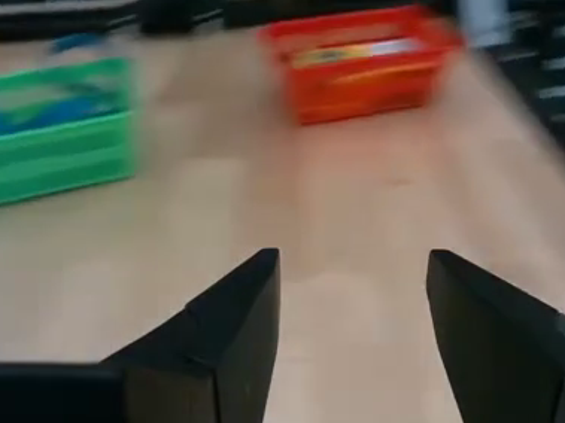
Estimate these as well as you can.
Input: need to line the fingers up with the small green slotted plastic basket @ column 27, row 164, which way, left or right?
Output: left
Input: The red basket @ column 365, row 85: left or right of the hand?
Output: right
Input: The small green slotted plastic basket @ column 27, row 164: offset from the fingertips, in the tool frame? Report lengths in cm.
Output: left: 21.2, down: 4.7, forward: 23.4
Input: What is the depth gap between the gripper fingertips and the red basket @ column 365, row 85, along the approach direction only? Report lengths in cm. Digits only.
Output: 36.0
